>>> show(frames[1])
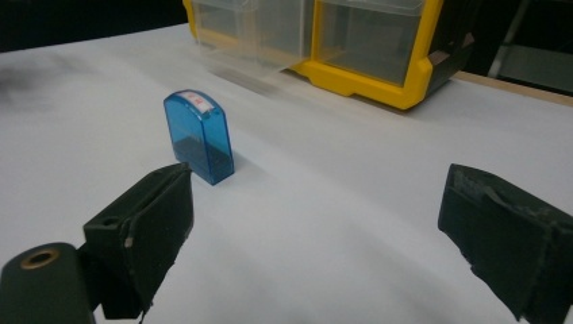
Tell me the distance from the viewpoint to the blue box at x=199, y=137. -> 193 mm
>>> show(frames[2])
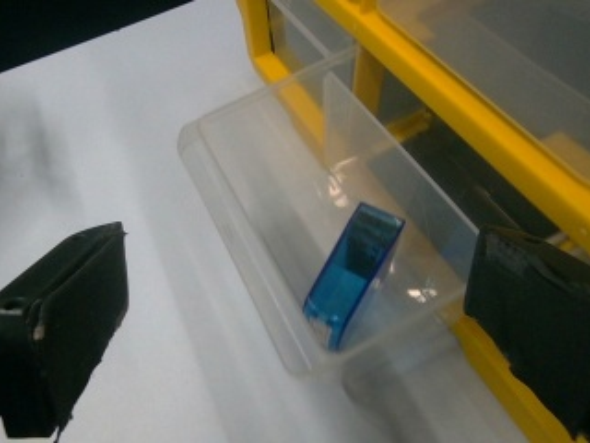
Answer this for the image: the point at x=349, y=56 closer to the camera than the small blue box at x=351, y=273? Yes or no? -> No
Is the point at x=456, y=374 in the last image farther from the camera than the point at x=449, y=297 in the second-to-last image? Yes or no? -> Yes
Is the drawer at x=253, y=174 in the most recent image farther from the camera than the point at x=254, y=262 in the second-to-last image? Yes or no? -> Yes
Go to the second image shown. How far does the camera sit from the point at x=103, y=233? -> 80 mm
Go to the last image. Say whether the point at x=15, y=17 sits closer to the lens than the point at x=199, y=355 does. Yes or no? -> No
